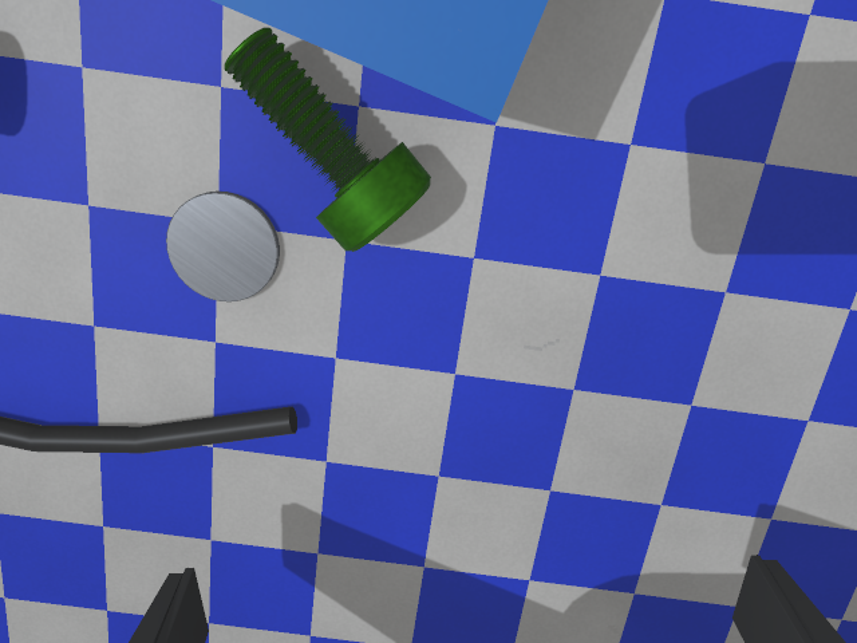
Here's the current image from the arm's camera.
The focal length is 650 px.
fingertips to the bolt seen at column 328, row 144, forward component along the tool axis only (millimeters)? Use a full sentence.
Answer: Along the tool axis, the bolt seen at column 328, row 144 sits beyond the tool tip by 20 millimeters.
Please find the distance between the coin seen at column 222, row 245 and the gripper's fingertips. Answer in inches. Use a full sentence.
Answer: Distance from the claw tips to the coin seen at column 222, row 245 is estimated at 3.1 inches.
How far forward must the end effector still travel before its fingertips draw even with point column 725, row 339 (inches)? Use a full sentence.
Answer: Depth-wise, along the approach, point column 725, row 339 lies in front of the fingers by 1.0 inches.
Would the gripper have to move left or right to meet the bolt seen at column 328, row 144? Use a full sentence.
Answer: To line up with the bolt seen at column 328, row 144, the gripper must shift left.
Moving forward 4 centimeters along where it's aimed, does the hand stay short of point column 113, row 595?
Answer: No
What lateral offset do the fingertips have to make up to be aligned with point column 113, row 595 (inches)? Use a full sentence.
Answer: With respect to the gripper tips, the lateral displacement of point column 113, row 595 is 3.2 inches to the left.
